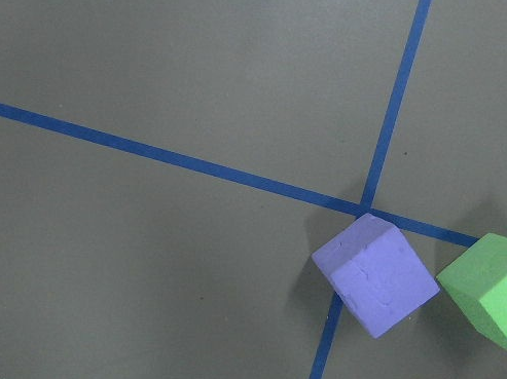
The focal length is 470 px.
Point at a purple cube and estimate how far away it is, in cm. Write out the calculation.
Pixel: (370, 264)
Endpoints: (344, 230), (407, 315)
Size in the image = sqrt((407 - 344)^2 + (315 - 230)^2) = 106 px
Real size ≈ 7.7 cm
Depth = focal length * real size / size in the image = 470 * 7.7 / 106 = 34.1 cm
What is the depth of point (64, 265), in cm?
37.8
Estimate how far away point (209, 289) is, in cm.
38.7
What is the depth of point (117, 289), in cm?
38.1
